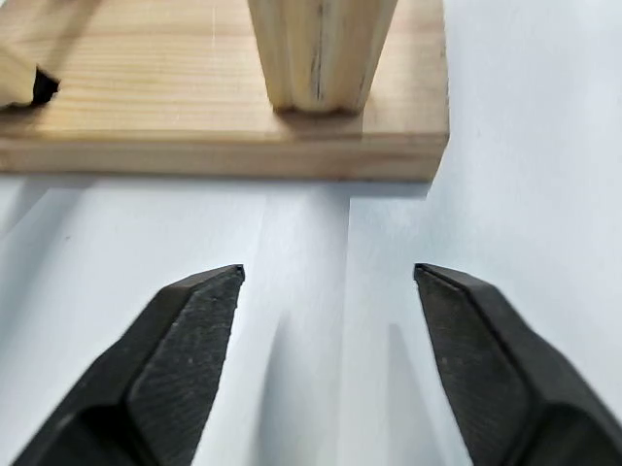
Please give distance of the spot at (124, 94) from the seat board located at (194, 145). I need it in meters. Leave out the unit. 0.045
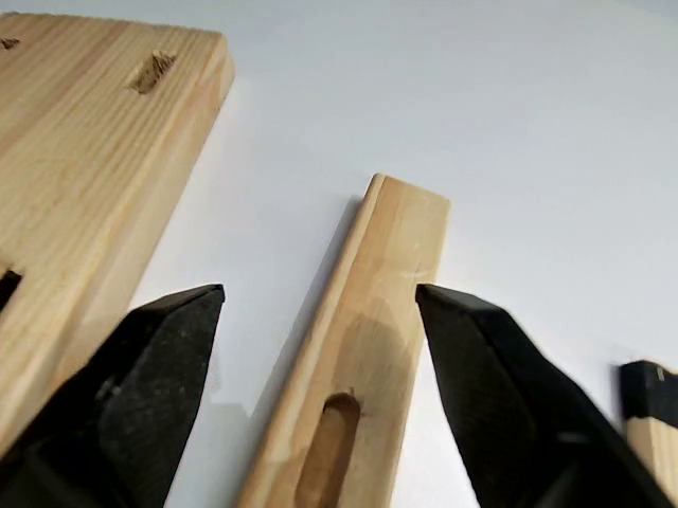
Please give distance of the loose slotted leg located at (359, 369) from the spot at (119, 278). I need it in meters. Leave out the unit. 0.089
